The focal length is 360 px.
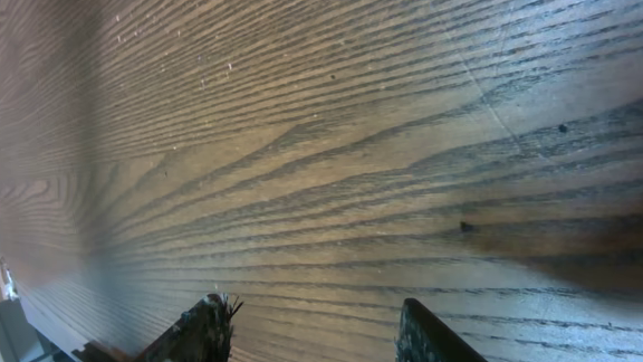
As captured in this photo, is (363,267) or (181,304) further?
(181,304)

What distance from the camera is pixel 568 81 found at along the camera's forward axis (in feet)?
0.28

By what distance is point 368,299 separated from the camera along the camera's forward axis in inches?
5.56

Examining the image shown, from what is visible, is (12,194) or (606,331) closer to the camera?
(606,331)

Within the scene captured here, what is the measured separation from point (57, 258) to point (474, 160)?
0.50 meters

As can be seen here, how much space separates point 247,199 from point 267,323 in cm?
6.8

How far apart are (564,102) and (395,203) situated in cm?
5.6

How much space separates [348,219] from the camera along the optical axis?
0.14m

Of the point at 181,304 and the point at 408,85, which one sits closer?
the point at 408,85

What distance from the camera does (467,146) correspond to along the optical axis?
0.340ft

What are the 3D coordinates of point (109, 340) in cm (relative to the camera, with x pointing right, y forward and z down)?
(-22.6, 38.1, 17.0)

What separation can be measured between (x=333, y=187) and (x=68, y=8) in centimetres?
23.3

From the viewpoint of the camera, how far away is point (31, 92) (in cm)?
33.1

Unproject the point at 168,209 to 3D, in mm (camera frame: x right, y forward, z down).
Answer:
(-95, 224, 18)

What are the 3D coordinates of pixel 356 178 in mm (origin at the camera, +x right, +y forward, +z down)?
(13, 130, -1)

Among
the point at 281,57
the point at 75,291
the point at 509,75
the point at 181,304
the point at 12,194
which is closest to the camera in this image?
the point at 509,75

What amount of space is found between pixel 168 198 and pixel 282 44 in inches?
5.19

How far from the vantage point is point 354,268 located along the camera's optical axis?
0.14 metres

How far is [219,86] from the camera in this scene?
0.536ft

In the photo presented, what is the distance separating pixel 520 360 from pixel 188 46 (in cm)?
18.2

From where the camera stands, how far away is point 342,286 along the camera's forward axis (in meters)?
0.15

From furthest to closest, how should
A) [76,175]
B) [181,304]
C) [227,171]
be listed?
[76,175], [181,304], [227,171]

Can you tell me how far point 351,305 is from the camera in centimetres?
14.8
